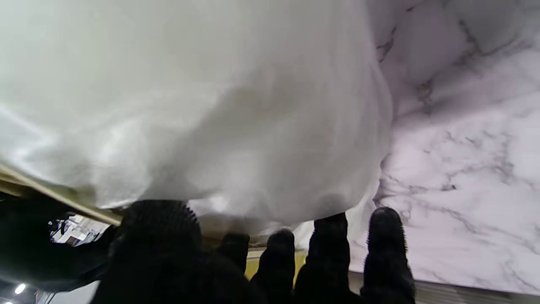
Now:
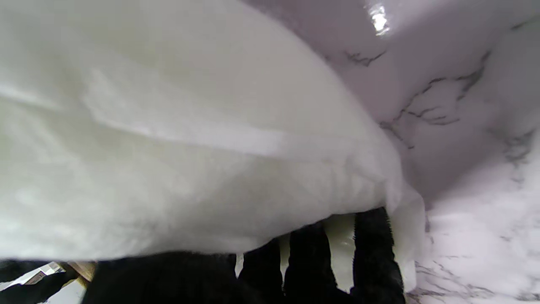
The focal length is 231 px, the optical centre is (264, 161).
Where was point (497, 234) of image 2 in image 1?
[421, 150]
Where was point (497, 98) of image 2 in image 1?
[406, 60]
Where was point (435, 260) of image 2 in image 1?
[386, 173]
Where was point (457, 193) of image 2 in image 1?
[392, 126]
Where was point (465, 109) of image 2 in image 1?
[387, 69]
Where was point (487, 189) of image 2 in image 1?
[410, 121]
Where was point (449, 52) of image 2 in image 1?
[370, 30]
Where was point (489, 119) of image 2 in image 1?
[403, 74]
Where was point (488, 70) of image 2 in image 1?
[397, 41]
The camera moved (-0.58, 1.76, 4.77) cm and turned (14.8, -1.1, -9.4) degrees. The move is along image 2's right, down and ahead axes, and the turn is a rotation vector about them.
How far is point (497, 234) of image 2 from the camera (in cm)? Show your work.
Same point in image 1: (421, 150)
Lens distortion: small
With the camera's turn undone = (421, 150) rotated by (-14.8, 1.1, 9.4) degrees = (428, 238)
Parallax in x = 428 - 497 = -69 px
Pixels from centre = 428 - 264 = 164 px
Depth = (focal length * move right - pixels from centre * move ahead) / parallax = (231 * (-0.58) - 164 * 4.77) / (-69) = (-133.98 - 782.28) / (-69) = -916.26 / (-69) = 13.3 cm
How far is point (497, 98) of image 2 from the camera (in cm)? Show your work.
Same point in image 1: (406, 60)
Lens distortion: small
With the camera's turn undone = (406, 60) rotated by (-14.8, 1.1, 9.4) degrees = (412, 147)
Parallax in x = 412 - 497 = -85 px
Pixels from centre = 412 - 264 = 148 px
Depth = (focal length * move right - pixels from centre * move ahead) / parallax = (231 * (-0.58) - 148 * 4.77) / (-85) = (-133.98 - 705.96) / (-85) = -839.94 / (-85) = 9.9 cm
